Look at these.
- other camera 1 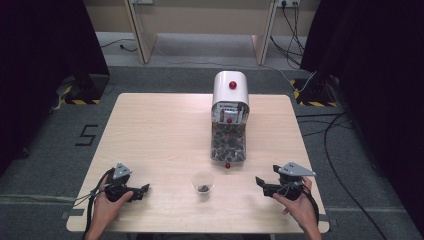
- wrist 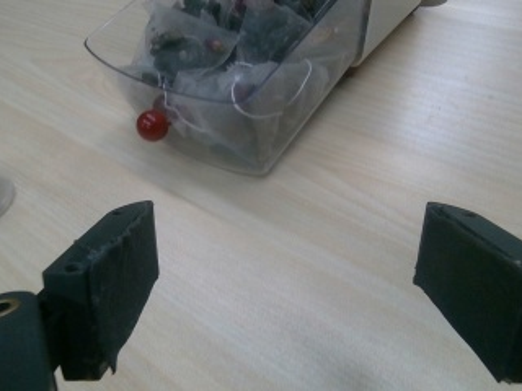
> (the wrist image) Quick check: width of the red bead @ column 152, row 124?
1.6 cm
